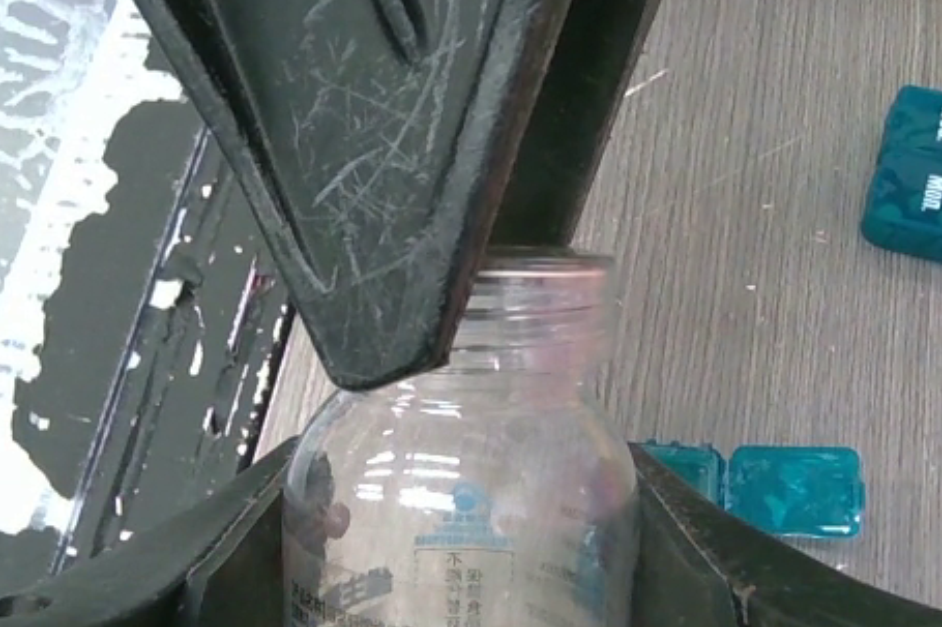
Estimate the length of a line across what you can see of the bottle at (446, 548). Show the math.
Actual size ≈ 4.7 cm
Endpoints: (284, 548), (636, 548)
Size in pixels = 636 - 284 = 352 px
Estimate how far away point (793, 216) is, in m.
0.310
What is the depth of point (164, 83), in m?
0.362
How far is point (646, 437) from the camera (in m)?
0.293
